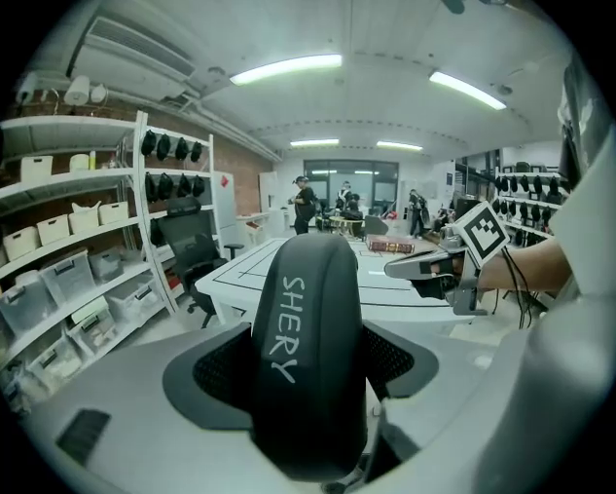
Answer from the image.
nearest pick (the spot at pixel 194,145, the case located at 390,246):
The case located at 390,246.
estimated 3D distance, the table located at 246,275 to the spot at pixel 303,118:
3.70 metres.
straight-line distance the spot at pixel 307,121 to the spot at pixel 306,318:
4.04 metres.
